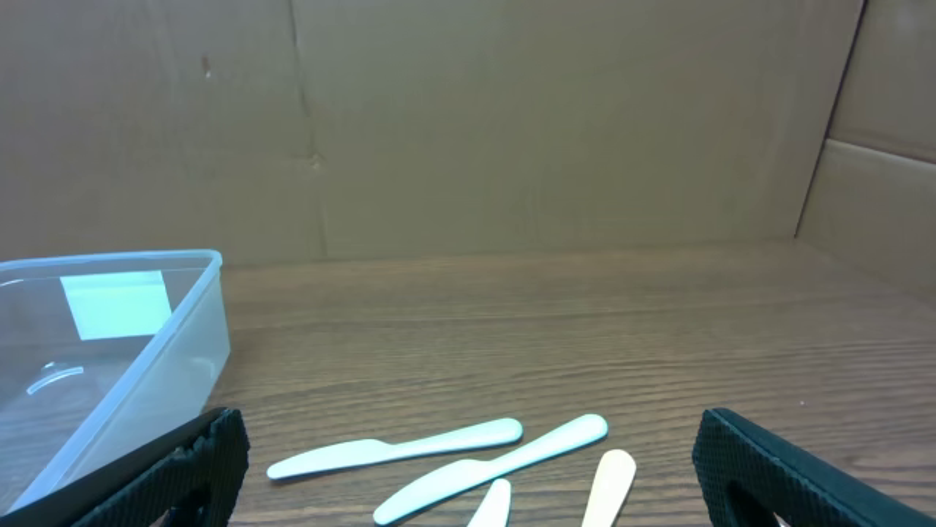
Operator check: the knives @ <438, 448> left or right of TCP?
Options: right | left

left

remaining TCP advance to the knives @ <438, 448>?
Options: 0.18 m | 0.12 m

0.18 m

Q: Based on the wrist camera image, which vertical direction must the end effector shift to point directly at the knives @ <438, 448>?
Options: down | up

down

